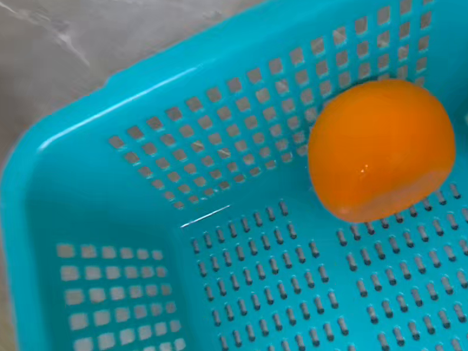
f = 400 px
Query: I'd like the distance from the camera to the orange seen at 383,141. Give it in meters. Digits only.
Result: 0.187
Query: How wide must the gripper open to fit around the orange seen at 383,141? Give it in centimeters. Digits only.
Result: 7.2
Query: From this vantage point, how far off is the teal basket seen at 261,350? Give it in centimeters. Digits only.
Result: 23.6
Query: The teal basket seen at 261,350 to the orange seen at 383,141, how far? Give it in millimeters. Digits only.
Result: 132
